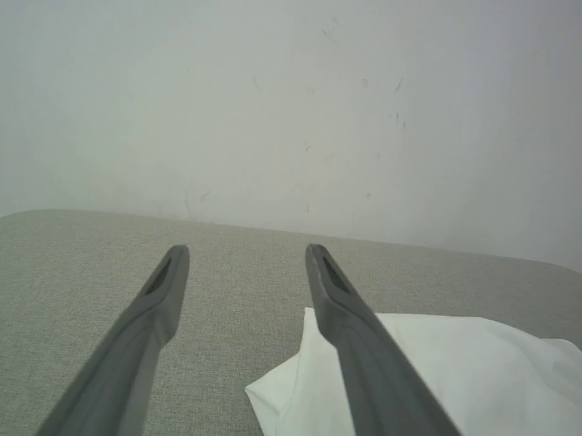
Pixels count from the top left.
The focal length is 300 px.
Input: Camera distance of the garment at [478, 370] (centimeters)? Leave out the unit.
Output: 26.7
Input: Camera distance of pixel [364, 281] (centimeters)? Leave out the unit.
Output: 38.7
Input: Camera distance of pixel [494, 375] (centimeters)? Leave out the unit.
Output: 26.7
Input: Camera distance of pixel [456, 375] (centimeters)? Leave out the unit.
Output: 26.1
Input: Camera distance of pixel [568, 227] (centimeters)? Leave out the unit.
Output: 76.8
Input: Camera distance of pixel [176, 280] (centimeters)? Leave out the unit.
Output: 8.2
